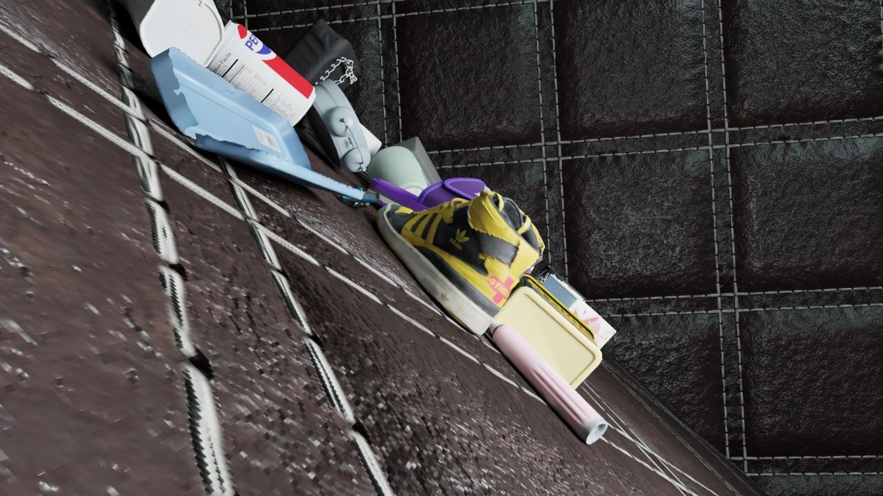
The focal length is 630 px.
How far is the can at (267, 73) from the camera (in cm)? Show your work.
Opposite edges: (219, 43), (311, 105)
Physical span parallel to the image plane: about 13.8 cm
Span in the image = sqrt((311 - 219)^2 + (105 - 43)^2) = 111 px
Depth = focal length * physical span / span in the image = 630 * 13.8 / 111 = 78.3 cm
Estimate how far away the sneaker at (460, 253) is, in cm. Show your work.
Opposite edges: (379, 208), (492, 322)
Physical span parallel to the image plane: about 17.1 cm
Span in the image = sqrt((492 - 379)^2 + (322 - 208)^2) = 161 px
Depth = focal length * physical span / span in the image = 630 * 17.1 / 161 = 66.9 cm
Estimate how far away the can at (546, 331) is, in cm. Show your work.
Opposite edges: (507, 300), (598, 365)
Physical span parallel to the image plane: about 13.2 cm
Span in the image = sqrt((598 - 507)^2 + (365 - 300)^2) = 112 px
Depth = focal length * physical span / span in the image = 630 * 13.2 / 112 = 74.2 cm
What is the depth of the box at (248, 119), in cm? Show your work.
Opposite edges: (150, 61), (370, 202)
Physical span parallel to the image plane: about 20.8 cm
Span in the image = sqrt((370 - 150)^2 + (202 - 61)^2) = 261 px
Depth = focal length * physical span / span in the image = 630 * 20.8 / 261 = 50.2 cm
